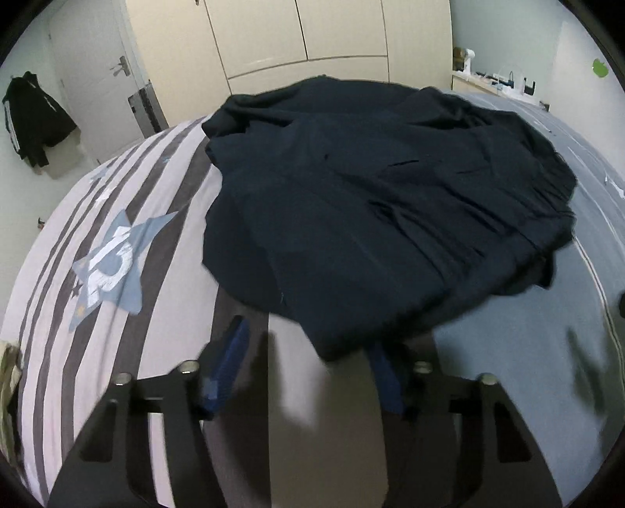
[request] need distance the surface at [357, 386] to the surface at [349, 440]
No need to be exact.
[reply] 3 cm
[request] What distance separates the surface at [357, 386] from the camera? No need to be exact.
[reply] 12 cm
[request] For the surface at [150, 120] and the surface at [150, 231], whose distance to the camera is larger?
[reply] the surface at [150, 120]
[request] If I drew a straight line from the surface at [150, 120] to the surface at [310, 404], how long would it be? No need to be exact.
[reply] 160 cm
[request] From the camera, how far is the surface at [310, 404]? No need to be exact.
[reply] 11 cm
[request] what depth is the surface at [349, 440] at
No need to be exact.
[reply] 10 cm
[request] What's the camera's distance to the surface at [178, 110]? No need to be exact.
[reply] 95 cm
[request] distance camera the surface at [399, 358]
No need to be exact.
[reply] 8 cm
